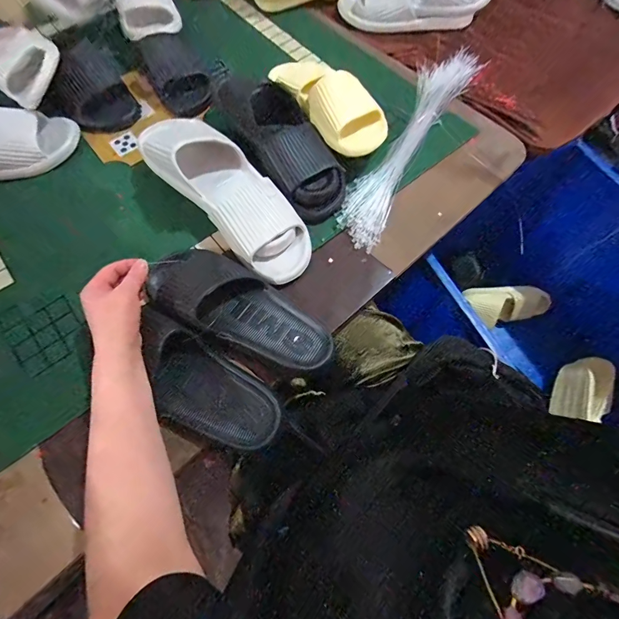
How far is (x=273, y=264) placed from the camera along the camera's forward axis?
0.482 m

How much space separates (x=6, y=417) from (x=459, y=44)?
0.939 metres

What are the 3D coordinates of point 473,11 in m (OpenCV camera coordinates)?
(0.305, -0.553, 0.637)

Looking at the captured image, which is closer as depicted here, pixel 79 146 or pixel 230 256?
pixel 230 256

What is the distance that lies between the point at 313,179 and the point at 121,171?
0.323 meters

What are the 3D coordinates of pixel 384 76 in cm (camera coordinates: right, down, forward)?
(14.9, -46.3, 68.3)

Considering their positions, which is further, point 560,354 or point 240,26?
point 560,354

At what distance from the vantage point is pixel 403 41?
69.4 centimetres

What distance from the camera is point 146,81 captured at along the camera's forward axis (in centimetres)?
63.8

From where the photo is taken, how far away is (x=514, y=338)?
1019mm

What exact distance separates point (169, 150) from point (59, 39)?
395mm

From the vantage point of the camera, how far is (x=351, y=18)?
2.349 feet

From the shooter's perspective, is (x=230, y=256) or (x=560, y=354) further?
(x=560, y=354)

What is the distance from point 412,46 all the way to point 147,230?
62.7cm

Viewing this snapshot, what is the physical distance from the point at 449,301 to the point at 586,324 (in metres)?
0.564

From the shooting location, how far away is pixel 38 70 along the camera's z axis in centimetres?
56.3

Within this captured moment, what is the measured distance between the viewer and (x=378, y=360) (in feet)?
1.696

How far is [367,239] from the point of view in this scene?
51.2 centimetres

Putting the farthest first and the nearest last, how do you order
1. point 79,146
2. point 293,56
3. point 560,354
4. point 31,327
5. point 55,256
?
point 560,354, point 293,56, point 79,146, point 55,256, point 31,327

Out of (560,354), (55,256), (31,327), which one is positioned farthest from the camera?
(560,354)

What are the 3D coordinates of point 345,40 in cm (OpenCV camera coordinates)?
(7.3, -55.2, 70.4)

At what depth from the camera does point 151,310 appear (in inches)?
17.97

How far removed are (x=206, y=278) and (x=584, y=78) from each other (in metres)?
0.864
